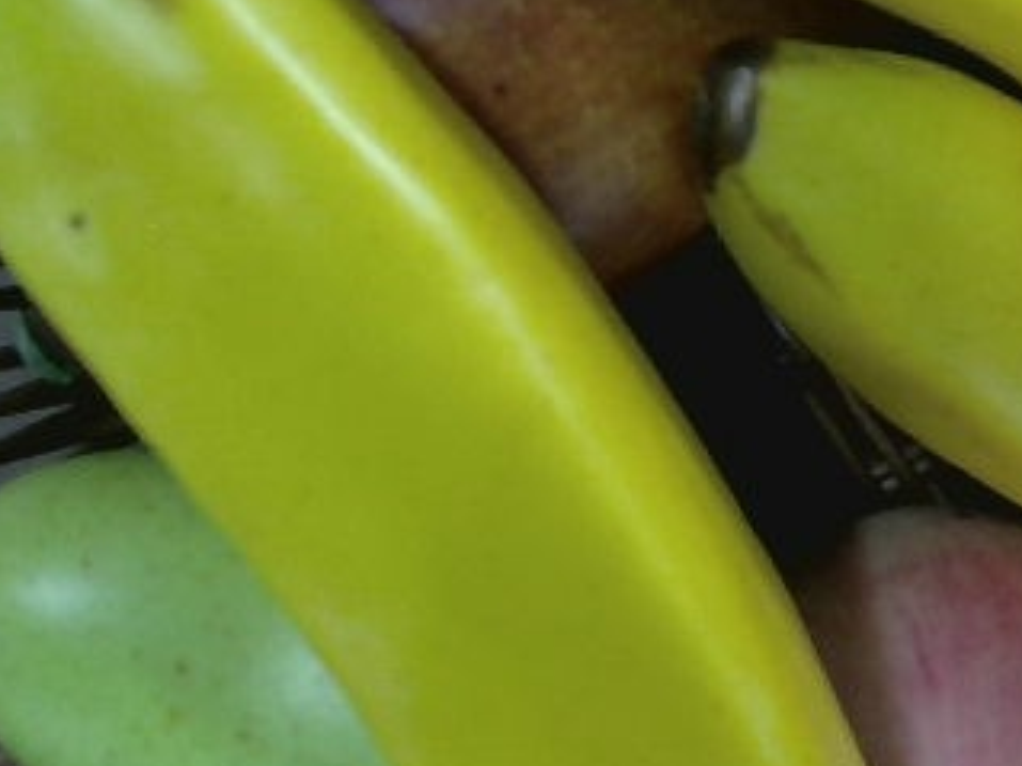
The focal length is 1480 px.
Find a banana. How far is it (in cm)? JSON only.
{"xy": [331, 306], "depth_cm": 11.5}
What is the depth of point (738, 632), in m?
0.120
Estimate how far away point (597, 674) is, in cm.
12.0
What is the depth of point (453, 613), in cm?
12.1
